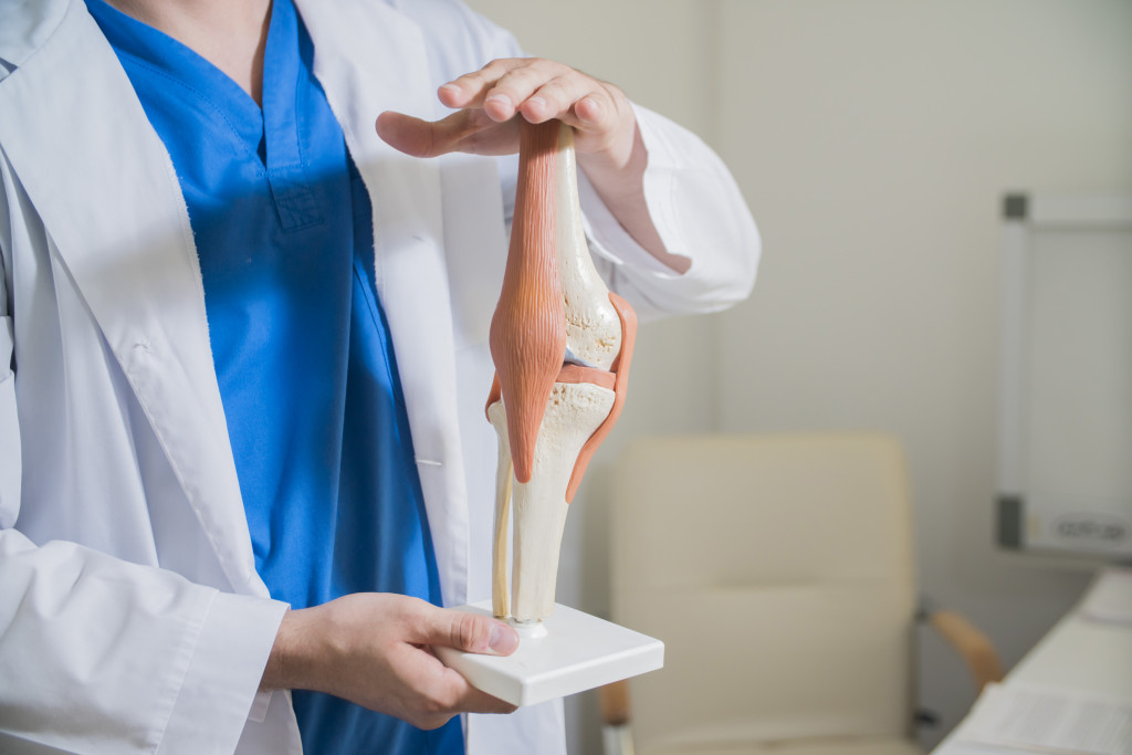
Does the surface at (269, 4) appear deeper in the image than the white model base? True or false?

true

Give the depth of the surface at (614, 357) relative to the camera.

approx. 84.7 cm

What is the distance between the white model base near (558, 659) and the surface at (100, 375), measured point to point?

approx. 36.3 cm

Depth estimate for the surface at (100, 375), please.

approx. 85.8 cm

